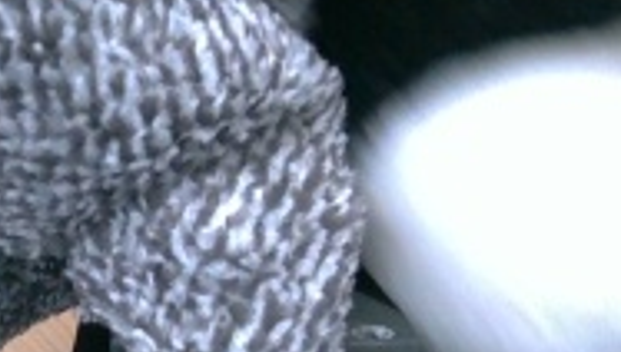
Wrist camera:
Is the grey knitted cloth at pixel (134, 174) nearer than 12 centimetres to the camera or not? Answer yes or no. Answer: yes
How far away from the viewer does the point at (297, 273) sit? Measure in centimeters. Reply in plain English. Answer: The camera is 7.5 centimetres from the point at (297, 273).
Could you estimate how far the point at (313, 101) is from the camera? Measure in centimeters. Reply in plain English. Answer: The point at (313, 101) sits about 8.0 centimetres away.
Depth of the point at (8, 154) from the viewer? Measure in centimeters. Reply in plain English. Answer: It's about 6.8 centimetres away.
